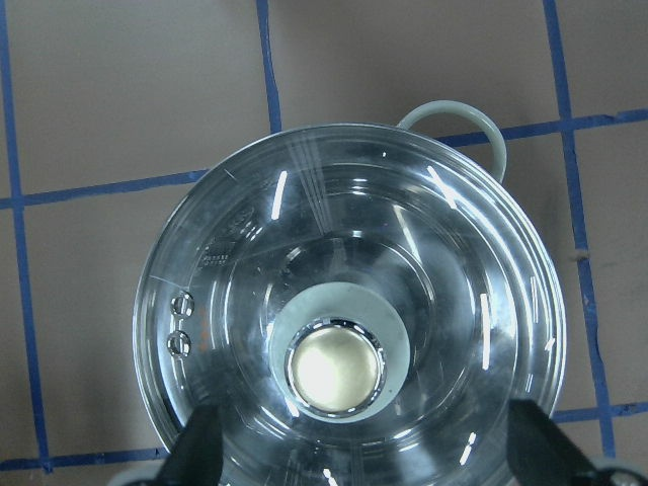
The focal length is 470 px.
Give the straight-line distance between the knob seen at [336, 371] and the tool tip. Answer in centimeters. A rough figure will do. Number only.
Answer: 4
